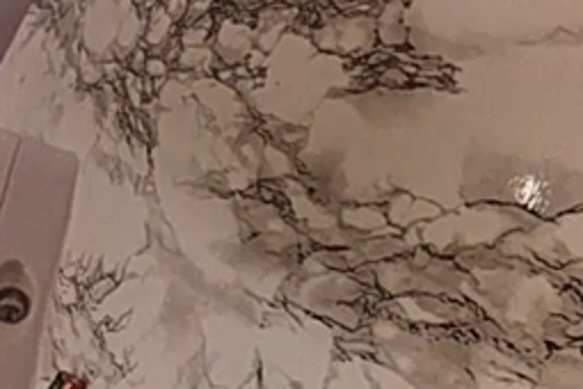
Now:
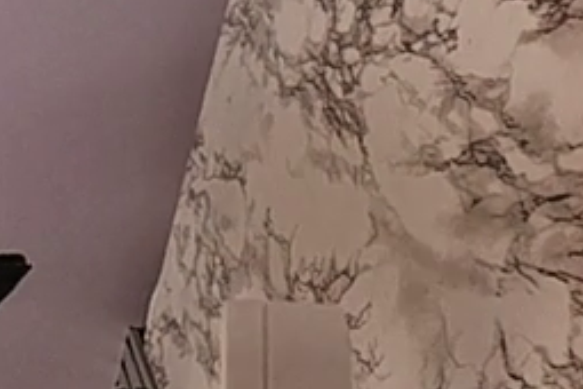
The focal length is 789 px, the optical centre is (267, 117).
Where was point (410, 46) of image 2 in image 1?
[217, 74]
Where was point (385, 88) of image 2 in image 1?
[184, 107]
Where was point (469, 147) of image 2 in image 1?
[257, 183]
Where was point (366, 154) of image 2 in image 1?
[152, 166]
